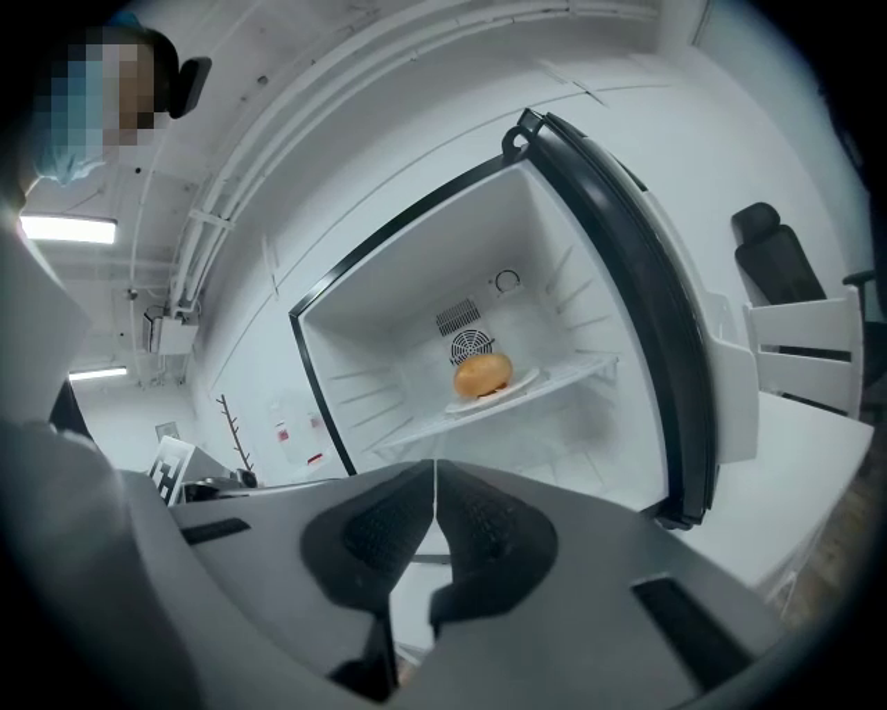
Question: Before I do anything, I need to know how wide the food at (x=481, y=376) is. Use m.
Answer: Maybe 0.06 m.

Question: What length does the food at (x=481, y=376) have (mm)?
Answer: It measures roughly 87 mm.

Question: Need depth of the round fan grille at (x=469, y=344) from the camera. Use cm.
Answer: I'd say 42 cm.

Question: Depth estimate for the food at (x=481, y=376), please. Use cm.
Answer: 30 cm or so.

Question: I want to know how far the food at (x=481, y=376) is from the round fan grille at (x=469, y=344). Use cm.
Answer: Looks like 13 cm.

